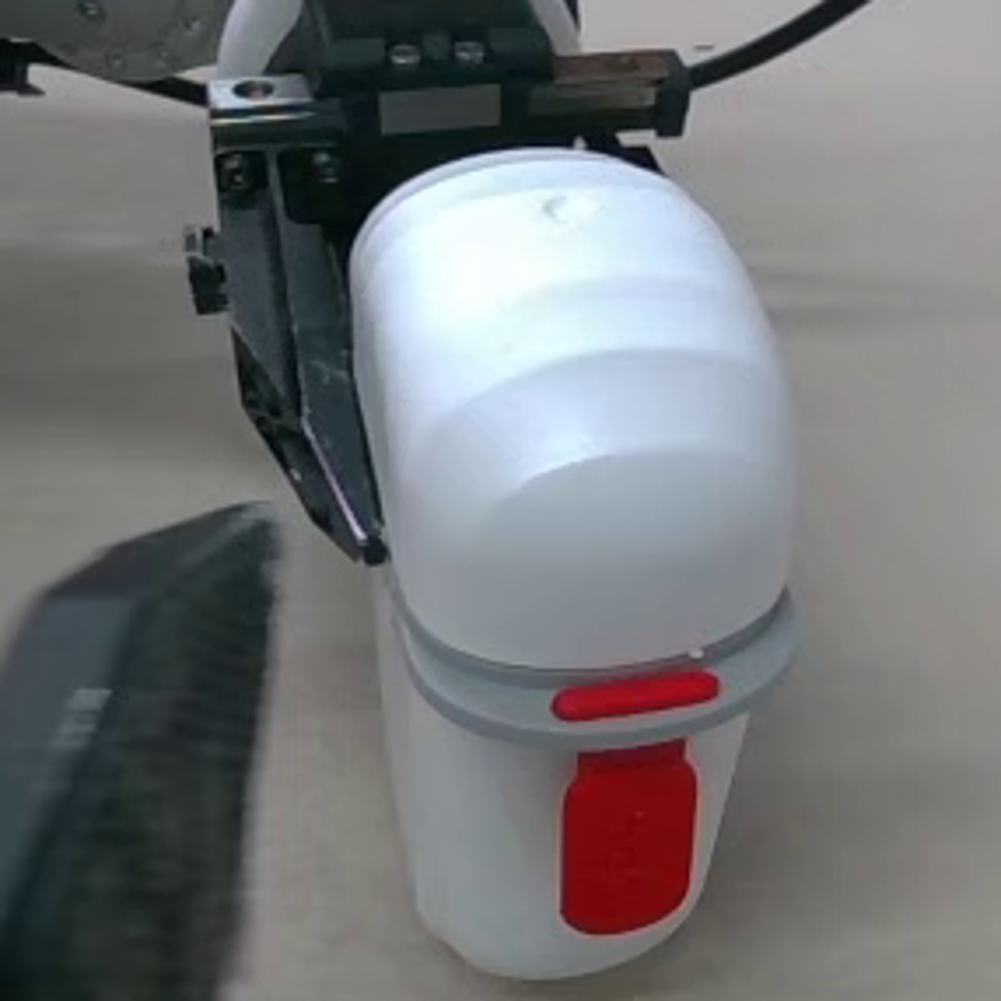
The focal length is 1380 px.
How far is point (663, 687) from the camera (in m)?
0.14
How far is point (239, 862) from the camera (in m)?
0.09
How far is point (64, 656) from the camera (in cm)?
7.5
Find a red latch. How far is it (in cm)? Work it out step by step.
Position in the image: (631, 838)
Opposite edges: (561, 838), (698, 838)
Apparent size = 698 - 561 = 137 px
Physical size ~ 1.6 cm
Distance = focal length * physical size / apparent size = 1380 * 1.6 / 137 = 16.1 cm
